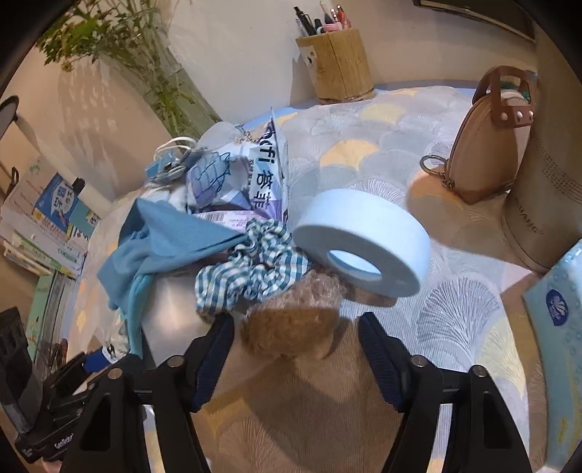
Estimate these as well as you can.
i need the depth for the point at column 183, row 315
Around 4.8 in.
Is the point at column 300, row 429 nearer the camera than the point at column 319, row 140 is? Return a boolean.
True
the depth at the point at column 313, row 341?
Around 4.0 in.
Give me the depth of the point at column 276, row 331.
Around 4.0 in.
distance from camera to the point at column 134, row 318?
Around 4.4 in.
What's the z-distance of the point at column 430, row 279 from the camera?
Around 4.5 in.
